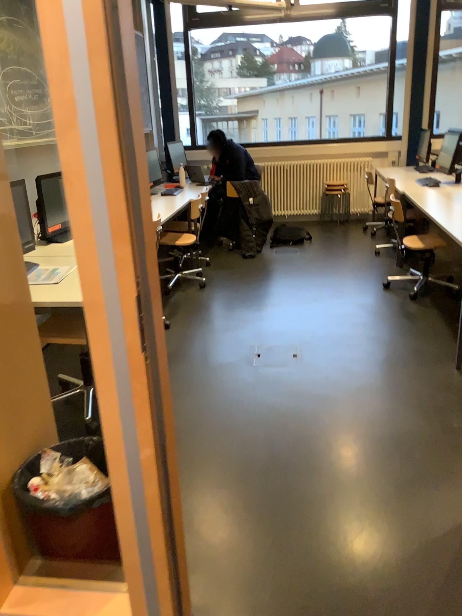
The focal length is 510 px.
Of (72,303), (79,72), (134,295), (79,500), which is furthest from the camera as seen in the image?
(72,303)

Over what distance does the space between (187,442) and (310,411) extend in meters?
0.65

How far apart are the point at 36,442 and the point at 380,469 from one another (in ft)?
4.57

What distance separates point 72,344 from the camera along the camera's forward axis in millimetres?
2316

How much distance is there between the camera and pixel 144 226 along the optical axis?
1.14m

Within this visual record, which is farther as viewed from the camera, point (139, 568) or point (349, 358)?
point (349, 358)

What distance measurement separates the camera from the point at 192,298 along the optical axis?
4363 mm

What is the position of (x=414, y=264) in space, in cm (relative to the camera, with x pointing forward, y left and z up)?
(428, -154, 31)

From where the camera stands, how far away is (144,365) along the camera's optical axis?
122 centimetres

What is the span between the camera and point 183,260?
4.84 m

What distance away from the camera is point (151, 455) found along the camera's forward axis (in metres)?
1.29

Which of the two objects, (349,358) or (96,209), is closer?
(96,209)

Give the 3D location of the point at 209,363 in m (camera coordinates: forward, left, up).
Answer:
(3.24, 0.13, -0.39)

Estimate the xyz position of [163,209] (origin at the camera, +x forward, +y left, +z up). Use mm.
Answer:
(4387, 569, 788)

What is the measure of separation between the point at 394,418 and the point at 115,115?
2.07 meters

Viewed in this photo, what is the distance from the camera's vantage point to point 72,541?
5.49ft

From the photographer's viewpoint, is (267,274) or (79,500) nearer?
(79,500)

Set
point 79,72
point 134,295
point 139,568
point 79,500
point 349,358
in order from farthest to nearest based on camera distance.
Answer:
point 349,358, point 79,500, point 139,568, point 134,295, point 79,72

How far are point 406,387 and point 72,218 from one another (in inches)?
88.8

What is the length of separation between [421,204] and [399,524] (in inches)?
112

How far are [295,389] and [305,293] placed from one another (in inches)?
63.1

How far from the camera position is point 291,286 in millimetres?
4523

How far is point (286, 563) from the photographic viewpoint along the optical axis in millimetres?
1749
